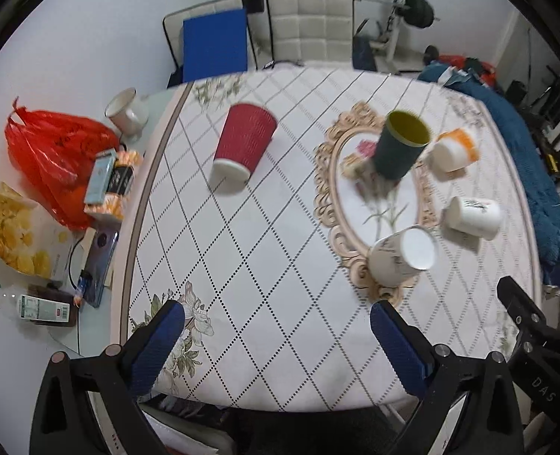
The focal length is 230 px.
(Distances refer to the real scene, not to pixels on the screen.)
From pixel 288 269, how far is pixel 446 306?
0.270 metres

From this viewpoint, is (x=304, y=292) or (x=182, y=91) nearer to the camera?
(x=304, y=292)

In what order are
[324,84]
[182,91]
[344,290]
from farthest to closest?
[182,91] → [324,84] → [344,290]

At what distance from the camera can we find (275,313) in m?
0.308

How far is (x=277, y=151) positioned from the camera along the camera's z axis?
1.300 feet

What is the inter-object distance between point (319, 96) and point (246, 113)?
20.8 centimetres

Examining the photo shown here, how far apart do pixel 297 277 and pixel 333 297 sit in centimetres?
6.0

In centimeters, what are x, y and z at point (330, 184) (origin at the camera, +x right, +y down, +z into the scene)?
(8.3, -7.1, 36.6)

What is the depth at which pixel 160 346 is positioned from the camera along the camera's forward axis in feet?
0.250

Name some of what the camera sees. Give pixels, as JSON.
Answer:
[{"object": "red bag", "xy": [51, 157]}]

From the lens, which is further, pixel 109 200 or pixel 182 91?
pixel 182 91

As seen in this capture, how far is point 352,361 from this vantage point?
27.4 cm

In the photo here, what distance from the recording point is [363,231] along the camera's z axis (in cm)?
33.6

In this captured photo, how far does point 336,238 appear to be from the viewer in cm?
33.7

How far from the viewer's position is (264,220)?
1.163 feet

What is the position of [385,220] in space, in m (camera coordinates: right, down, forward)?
(0.170, -0.012, 0.339)

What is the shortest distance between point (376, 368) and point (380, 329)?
24.9 centimetres

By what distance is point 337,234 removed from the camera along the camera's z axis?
1.109ft
